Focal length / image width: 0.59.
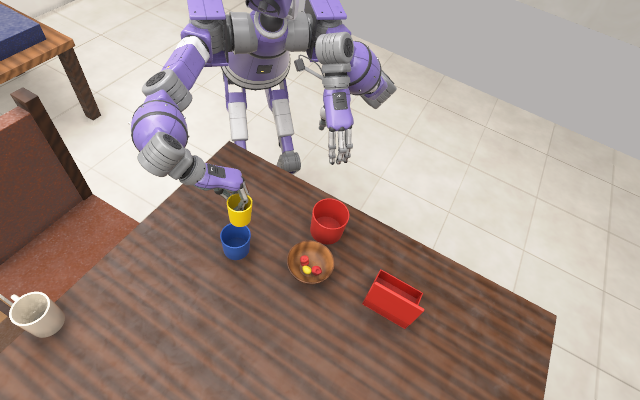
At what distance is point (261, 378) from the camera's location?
0.901 metres

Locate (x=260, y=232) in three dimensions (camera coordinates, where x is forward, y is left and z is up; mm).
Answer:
(1132, 176, -96)

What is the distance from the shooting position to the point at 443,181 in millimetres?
2376

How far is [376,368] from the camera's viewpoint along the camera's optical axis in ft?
3.119

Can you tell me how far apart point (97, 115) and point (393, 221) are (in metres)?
1.848

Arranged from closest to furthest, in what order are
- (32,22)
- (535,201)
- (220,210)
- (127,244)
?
(127,244) → (220,210) → (32,22) → (535,201)

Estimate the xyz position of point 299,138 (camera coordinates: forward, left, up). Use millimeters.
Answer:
(2421, 130, 389)

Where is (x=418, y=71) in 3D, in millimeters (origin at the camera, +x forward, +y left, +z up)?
(3042, -783, 1021)

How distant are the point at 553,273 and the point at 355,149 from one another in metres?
1.318

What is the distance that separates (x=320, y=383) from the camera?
913mm

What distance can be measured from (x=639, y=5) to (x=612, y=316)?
3.299 metres

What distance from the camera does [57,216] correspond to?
134.7 centimetres

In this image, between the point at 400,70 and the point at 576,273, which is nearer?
the point at 576,273

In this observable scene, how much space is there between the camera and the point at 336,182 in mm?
2251

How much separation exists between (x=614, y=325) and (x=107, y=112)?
3.049 meters

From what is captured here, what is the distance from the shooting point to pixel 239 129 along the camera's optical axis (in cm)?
160.1

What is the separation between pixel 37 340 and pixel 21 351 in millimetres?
34

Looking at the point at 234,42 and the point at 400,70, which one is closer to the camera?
the point at 234,42

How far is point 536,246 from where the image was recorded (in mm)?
2179

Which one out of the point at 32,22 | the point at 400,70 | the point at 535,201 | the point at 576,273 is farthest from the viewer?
the point at 400,70

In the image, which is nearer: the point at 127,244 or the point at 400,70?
the point at 127,244

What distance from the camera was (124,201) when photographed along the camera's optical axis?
197.8 centimetres

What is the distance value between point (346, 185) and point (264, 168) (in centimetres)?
102.9
